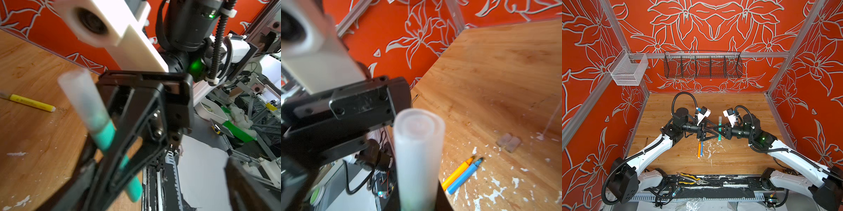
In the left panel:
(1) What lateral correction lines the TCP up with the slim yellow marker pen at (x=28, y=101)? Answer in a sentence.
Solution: Measured left/right from the fingertips, the slim yellow marker pen at (x=28, y=101) sits 13.3in left.
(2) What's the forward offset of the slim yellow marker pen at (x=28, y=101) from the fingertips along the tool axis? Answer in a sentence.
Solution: For the fingertips to be even with the slim yellow marker pen at (x=28, y=101), the arm must advance 9.9in.
